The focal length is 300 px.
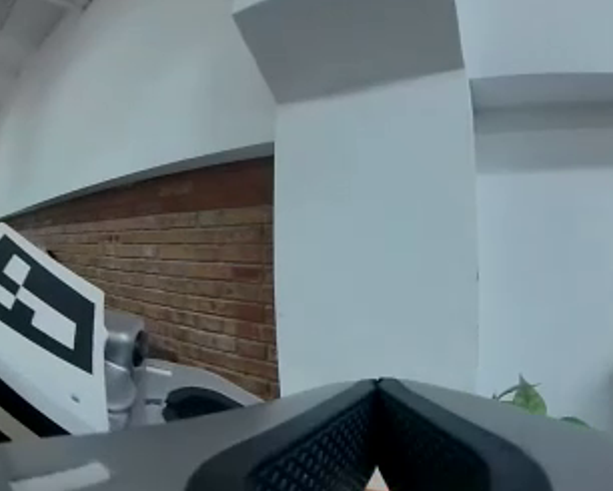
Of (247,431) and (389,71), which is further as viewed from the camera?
(389,71)

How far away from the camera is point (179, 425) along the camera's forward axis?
0.242 feet

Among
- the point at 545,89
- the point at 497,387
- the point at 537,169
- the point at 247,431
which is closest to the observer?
the point at 247,431

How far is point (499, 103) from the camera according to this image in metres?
0.520

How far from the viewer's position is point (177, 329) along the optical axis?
3.750 feet

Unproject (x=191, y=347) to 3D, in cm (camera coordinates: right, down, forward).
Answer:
(-43.3, 37.3, 110.6)

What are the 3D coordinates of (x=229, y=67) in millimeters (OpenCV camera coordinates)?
(-237, -496, 794)

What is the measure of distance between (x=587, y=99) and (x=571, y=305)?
1.512ft

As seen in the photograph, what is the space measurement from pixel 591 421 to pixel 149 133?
153.3 centimetres

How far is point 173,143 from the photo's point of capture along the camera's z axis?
915 mm

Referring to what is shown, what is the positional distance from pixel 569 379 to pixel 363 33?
84.5 cm

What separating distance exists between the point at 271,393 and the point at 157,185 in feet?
2.902

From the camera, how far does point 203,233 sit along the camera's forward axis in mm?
1044

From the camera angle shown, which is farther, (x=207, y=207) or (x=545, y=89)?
(x=207, y=207)

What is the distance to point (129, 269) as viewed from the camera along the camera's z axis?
1313mm

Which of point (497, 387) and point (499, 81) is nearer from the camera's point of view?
point (499, 81)

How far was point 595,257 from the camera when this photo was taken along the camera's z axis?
17.72 inches

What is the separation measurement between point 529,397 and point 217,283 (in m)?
0.918

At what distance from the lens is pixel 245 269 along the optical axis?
0.949 meters

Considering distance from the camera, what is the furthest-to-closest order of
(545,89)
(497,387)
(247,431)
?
(497,387) > (545,89) > (247,431)

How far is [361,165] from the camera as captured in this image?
21.33 inches

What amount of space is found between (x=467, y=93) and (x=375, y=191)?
0.797 feet

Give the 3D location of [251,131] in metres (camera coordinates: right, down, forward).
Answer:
(-0.146, -0.284, 0.747)
